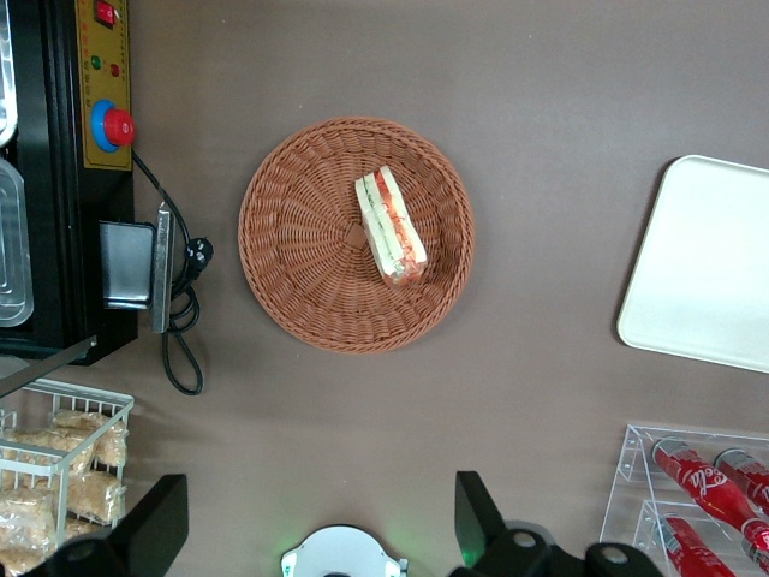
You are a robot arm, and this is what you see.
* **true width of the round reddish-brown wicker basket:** 28.9 centimetres.
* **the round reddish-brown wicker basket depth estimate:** 62.0 centimetres.
